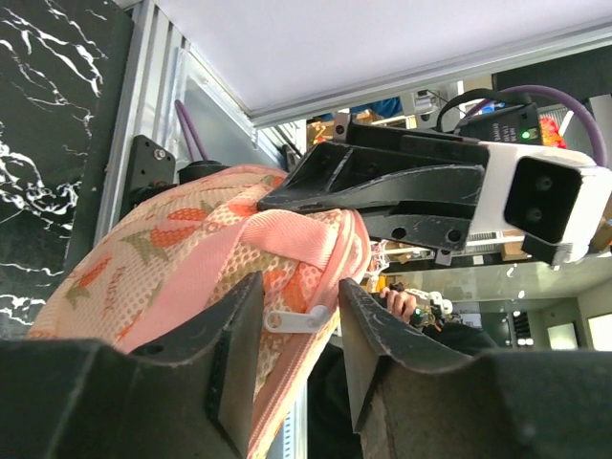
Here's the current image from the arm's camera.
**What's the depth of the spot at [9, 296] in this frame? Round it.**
32 cm

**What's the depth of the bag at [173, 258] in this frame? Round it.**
15 cm

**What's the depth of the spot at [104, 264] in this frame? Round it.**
18 cm

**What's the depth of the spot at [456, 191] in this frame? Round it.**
20 cm

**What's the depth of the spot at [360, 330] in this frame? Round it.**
9 cm

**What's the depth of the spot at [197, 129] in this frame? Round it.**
59 cm

